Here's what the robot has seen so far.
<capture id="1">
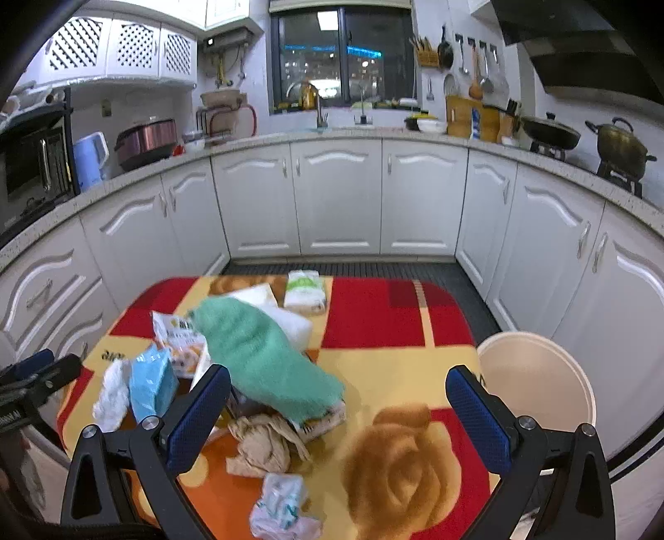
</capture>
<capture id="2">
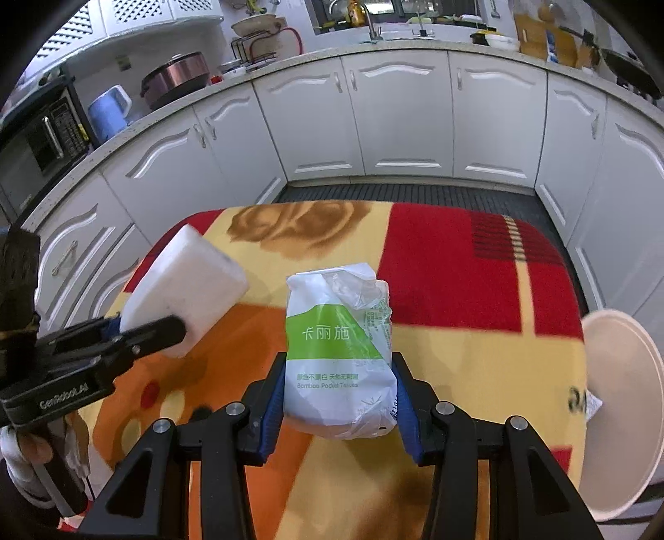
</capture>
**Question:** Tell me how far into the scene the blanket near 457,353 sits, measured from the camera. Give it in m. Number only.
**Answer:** 0.16

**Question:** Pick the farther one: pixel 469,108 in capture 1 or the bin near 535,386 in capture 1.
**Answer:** pixel 469,108 in capture 1

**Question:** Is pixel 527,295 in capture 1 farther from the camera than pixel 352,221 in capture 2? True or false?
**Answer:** True

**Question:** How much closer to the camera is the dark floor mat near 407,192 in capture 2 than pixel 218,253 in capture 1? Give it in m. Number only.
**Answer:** 0.20

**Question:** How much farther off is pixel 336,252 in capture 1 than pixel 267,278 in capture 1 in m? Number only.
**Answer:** 1.02

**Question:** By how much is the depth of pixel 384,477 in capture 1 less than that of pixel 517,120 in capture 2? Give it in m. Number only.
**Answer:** 0.53

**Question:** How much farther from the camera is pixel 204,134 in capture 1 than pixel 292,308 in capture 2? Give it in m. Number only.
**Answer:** 1.30

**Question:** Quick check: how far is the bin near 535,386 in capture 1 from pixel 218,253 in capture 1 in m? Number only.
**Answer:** 1.51

